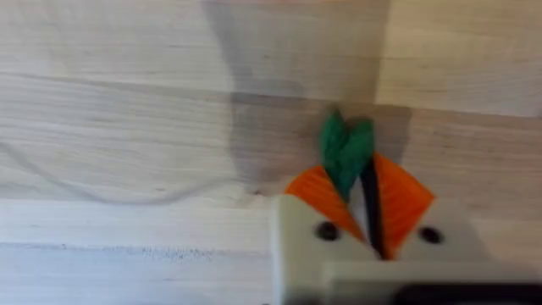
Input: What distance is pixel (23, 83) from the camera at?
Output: Approx. 16.9 cm
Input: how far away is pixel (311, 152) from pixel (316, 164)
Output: Approx. 1.0 cm
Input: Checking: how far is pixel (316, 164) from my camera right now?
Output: Approx. 20.9 cm
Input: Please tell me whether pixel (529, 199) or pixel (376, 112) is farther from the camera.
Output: Pixel (529, 199)
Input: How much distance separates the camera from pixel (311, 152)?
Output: Approx. 20.4 cm
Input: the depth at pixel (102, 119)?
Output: Approx. 18.3 cm
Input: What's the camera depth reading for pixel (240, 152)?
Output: Approx. 20.1 cm
